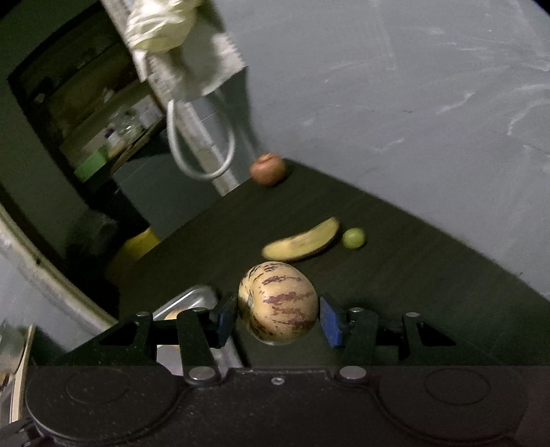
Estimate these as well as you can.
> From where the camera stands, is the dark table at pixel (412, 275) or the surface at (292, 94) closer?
The dark table at pixel (412, 275).
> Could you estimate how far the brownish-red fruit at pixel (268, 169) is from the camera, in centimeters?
Approximately 48.4cm.
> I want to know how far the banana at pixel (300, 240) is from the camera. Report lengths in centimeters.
Approximately 32.8cm.
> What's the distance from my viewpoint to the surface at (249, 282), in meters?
Approximately 0.136m.
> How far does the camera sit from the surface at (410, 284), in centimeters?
Approximately 25.1cm.
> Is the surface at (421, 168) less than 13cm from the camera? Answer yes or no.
No.
